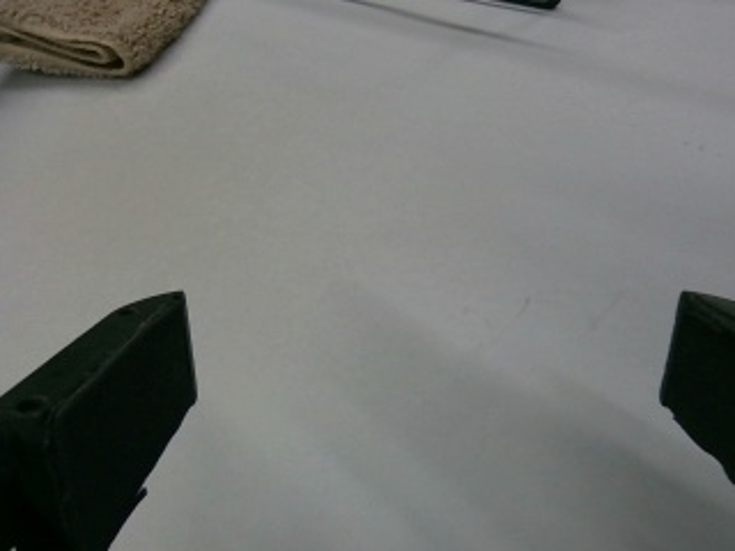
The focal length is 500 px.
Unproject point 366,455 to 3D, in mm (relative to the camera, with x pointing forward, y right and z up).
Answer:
(131, 0, -47)

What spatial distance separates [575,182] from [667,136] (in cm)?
3.5

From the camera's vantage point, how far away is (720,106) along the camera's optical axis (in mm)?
166

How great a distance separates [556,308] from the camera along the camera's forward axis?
140 millimetres

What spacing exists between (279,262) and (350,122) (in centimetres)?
7.4

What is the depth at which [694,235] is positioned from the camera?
5.57 inches

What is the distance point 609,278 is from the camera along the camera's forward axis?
0.141 meters

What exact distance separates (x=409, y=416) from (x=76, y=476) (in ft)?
0.283

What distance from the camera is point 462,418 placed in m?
0.130

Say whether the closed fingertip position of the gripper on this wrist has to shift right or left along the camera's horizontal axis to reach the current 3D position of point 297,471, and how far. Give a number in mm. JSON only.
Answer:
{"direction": "left", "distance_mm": 30}

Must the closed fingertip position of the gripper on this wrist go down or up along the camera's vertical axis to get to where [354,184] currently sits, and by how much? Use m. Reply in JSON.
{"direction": "up", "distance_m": 0.041}

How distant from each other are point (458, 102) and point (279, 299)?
0.355ft

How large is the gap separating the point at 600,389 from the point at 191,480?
0.112 m

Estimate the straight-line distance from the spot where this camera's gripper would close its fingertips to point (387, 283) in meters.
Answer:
0.048

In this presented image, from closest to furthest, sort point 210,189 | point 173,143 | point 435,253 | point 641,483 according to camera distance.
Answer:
point 641,483, point 435,253, point 210,189, point 173,143

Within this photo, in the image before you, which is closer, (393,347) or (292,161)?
(393,347)

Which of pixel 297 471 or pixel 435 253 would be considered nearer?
pixel 297 471

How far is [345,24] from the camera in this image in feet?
0.847

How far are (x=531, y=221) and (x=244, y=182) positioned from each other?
11.6cm

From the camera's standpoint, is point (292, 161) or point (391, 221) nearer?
point (391, 221)

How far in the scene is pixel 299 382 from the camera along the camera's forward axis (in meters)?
0.148

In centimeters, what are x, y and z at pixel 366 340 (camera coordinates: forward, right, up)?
(15.0, 0.0, -2.0)

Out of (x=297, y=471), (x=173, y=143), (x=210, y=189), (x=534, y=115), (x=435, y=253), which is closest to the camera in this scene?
(x=297, y=471)

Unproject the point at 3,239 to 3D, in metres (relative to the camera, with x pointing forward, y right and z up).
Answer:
(0.227, -0.164, 0.016)

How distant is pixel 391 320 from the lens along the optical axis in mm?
152

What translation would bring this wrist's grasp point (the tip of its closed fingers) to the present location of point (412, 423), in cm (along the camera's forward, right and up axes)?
(2.0, 0.0, -3.3)

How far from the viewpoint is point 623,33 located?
19.9 cm
